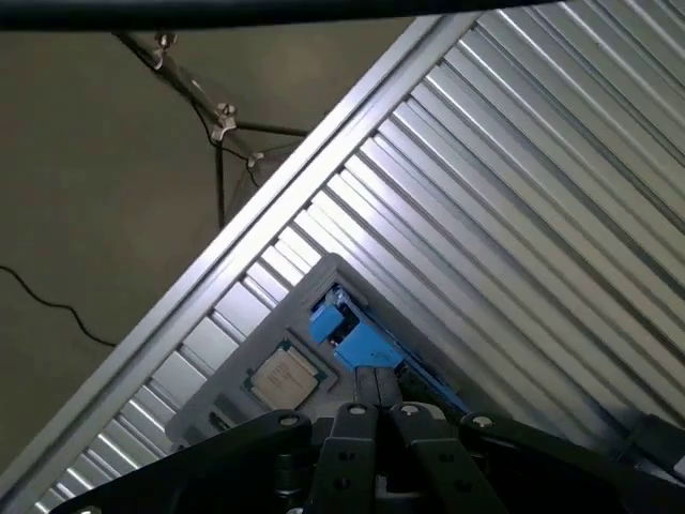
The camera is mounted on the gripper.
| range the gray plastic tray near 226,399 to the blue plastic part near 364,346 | 19.3 centimeters |
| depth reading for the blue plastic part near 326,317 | 18.4 centimeters |
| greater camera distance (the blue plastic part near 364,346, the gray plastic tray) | The gray plastic tray |
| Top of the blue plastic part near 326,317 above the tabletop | 16.7 centimeters |
